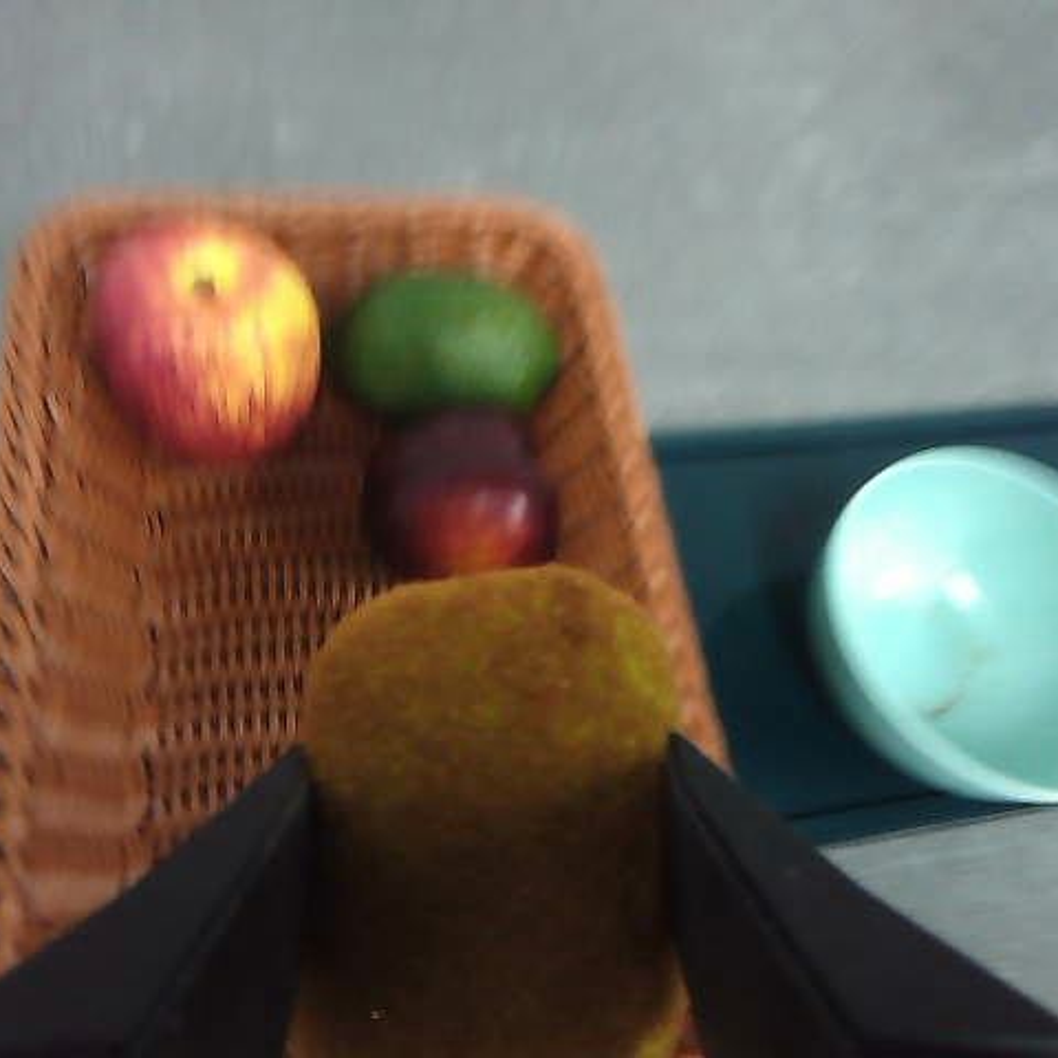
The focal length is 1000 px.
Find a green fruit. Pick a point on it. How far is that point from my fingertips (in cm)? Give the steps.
Where the fingertips would meet: at (500, 770), depth: about 12.3 cm
Green fruit: at (435, 340), depth: about 33.6 cm
Forward = object depth - fingertip depth = 33.6 - 12.3 = 21.3 cm
Right of the fingertips: about -2.0 cm
Down from the fingertips: about -9.4 cm
Total distance = sqrt(forward^2 + right^2 + down^2) = sqrt(21.3^2 + (-2.0)^2 + (-9.4)^2) = 23.4 cm
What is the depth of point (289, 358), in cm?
31.7
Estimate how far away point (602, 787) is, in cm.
10.4
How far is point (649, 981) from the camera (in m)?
0.105
